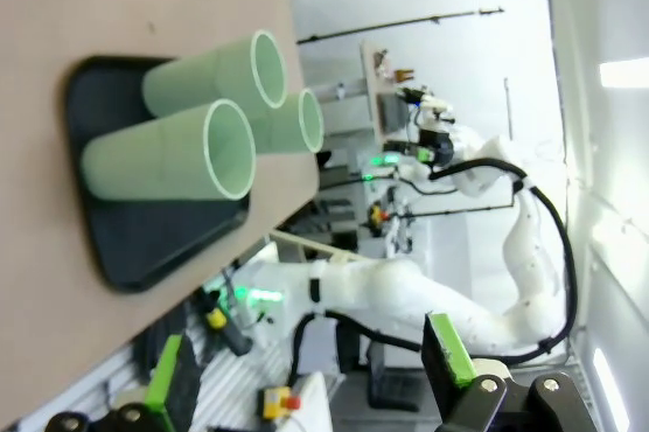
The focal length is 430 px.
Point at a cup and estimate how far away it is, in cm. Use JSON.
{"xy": [196, 152], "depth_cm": 33.3}
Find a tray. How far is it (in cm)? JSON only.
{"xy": [147, 238], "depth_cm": 48.6}
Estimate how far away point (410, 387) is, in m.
2.812
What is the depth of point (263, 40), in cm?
47.3
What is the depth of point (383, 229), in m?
2.388
